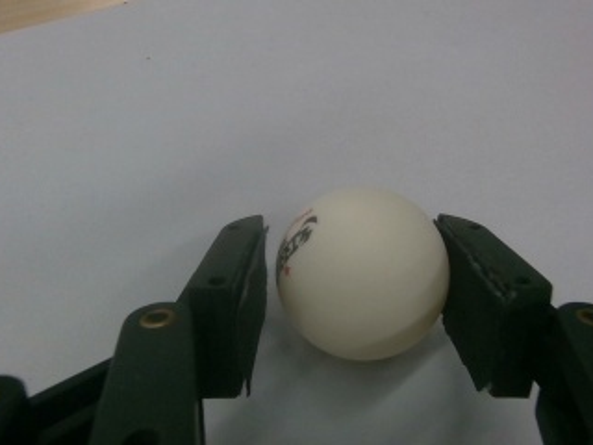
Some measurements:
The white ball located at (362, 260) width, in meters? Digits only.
0.033
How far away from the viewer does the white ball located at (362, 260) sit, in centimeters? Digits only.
6.8
